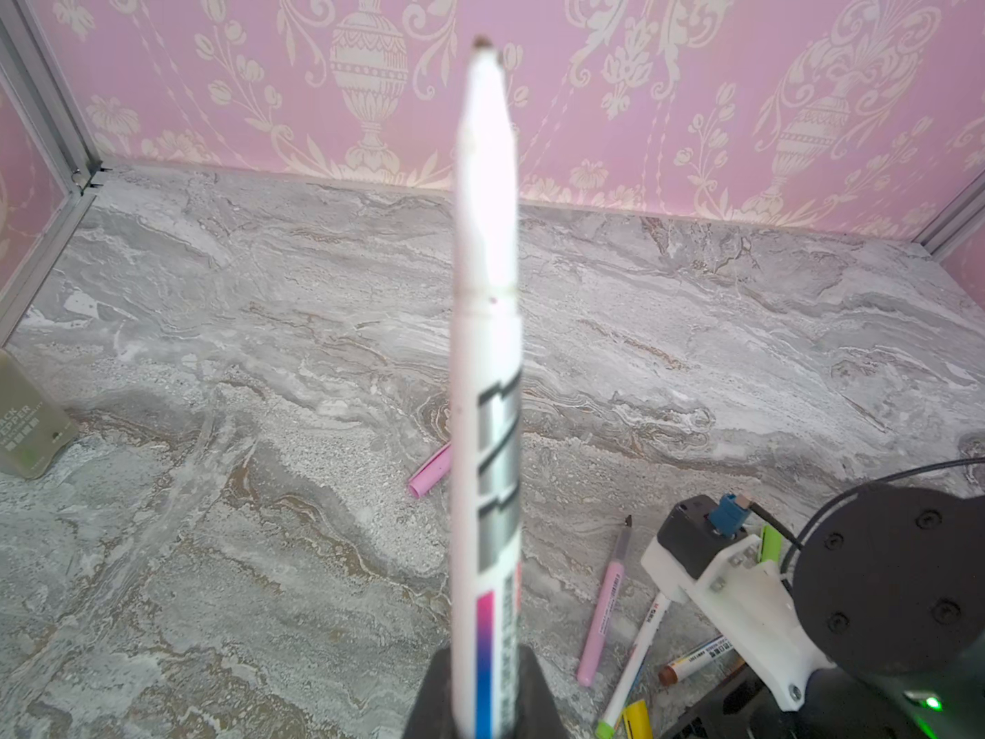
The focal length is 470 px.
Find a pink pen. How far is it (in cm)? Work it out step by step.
Pixel: (613, 578)
Edge pixels: (582, 684), (631, 515)
Size in pixels = √((631 − 582)² + (684 − 515)²) = 176 px
Real size ≈ 12.0 cm
Distance = focal length × real size / size in pixels = 470 × 12.0 / 176 = 32.0 cm
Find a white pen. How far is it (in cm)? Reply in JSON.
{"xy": [485, 325], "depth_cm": 6.0}
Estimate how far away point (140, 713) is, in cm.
25.4
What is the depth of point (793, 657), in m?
0.21
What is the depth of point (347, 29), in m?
0.47
